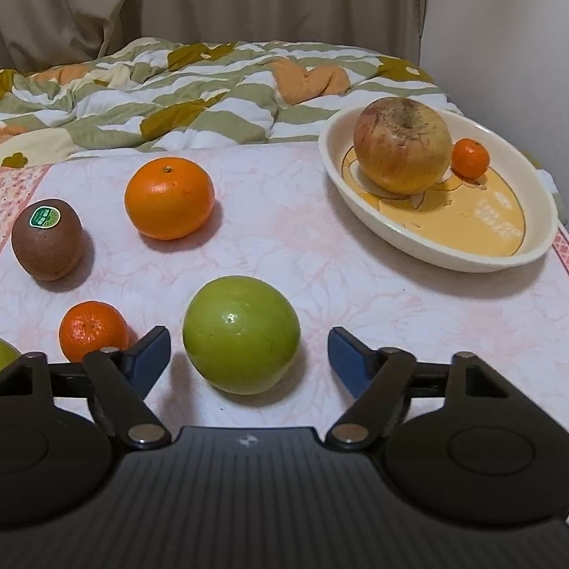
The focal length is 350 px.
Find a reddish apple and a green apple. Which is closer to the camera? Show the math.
Reddish apple: pixel (403, 143), depth ≈ 20.1 cm
Green apple: pixel (241, 334), depth ≈ 13.2 cm
Depths: 13.2 < 20.1
Answer: green apple
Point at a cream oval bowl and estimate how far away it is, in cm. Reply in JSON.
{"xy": [444, 224], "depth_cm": 22.2}
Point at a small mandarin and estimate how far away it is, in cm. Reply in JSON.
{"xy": [470, 157], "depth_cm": 24.1}
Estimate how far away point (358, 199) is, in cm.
19.6
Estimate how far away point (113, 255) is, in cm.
22.5
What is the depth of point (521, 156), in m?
0.232
